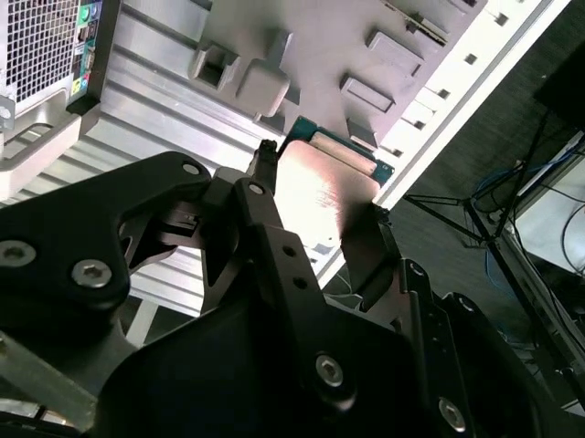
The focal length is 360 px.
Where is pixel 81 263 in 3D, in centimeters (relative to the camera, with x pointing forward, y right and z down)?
(6.3, -3.7, 0.8)

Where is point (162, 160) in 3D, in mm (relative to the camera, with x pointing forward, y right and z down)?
(100, -36, -16)

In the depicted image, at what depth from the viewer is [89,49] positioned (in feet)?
1.10

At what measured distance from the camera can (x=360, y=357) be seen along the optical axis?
7.7 centimetres

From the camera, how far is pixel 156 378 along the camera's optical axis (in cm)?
5.5

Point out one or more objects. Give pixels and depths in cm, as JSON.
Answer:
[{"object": "cpu", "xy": [322, 187], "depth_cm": 14.4}]

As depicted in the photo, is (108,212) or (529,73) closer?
(108,212)

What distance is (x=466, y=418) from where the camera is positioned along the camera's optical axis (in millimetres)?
67

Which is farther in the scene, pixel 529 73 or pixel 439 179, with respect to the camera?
pixel 439 179

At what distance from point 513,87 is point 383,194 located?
101.5cm

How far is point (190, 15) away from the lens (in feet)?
1.13

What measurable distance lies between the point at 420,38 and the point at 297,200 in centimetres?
26.7

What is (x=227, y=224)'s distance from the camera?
0.349 feet

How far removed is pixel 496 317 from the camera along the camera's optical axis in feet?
6.19

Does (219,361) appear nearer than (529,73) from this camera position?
Yes

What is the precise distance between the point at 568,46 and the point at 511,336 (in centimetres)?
151.5

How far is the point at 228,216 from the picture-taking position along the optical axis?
10.6cm
